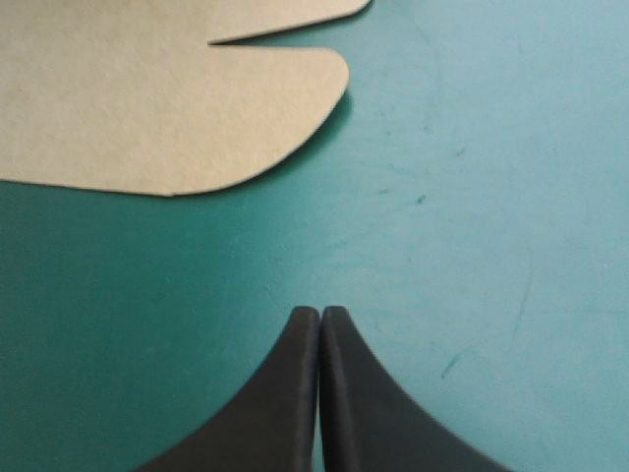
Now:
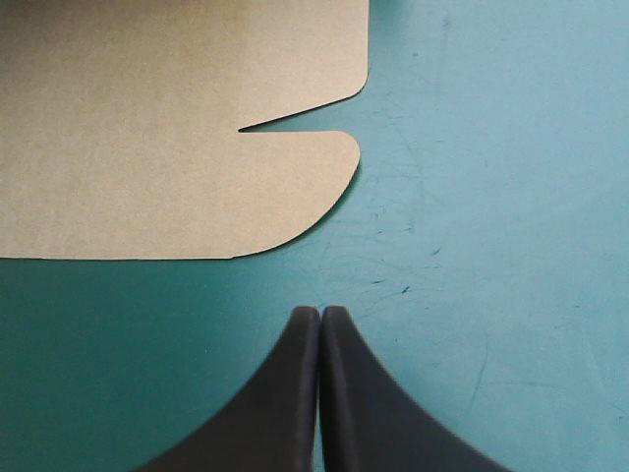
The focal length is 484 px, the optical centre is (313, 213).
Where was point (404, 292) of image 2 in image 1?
[419, 202]
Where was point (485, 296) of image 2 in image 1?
[525, 203]
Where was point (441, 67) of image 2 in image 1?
out of view
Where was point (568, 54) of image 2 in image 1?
out of view
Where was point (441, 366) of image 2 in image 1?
[470, 290]
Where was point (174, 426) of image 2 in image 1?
[116, 373]
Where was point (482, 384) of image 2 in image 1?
[525, 312]
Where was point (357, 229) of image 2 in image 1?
[358, 132]
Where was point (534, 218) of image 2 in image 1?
[585, 110]
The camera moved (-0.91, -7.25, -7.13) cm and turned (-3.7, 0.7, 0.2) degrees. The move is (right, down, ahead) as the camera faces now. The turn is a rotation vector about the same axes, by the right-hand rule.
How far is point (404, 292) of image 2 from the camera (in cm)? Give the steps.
In image 1: (419, 202)
Lens distortion: small
Without the rotation = (419, 202) rotated by (3.7, -0.7, -0.2) degrees = (413, 170)
Shift in y = 170 - 292 = -122 px
Pixels from centre = 170 - 213 = -43 px
Depth = (focal length * move down - pixels from centre * move ahead) / shift = (484 * (-7.25) - (-43) * (-7.13)) / (-122) = (-3509 - 306.59) / (-122) = -3815.59 / (-122) = 31.3 cm
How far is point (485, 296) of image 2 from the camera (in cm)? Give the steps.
In image 1: (525, 203)
Lens distortion: small
Without the rotation = (525, 203) rotated by (3.7, -0.7, -0.2) degrees = (519, 171)
Shift in y = 171 - 296 = -125 px
Pixels from centre = 171 - 213 = -42 px
Depth = (focal length * move down - pixels from centre * move ahead) / shift = (484 * (-7.25) - (-42) * (-7.13)) / (-125) = (-3509 - 299.46) / (-125) = -3808.46 / (-125) = 30.5 cm
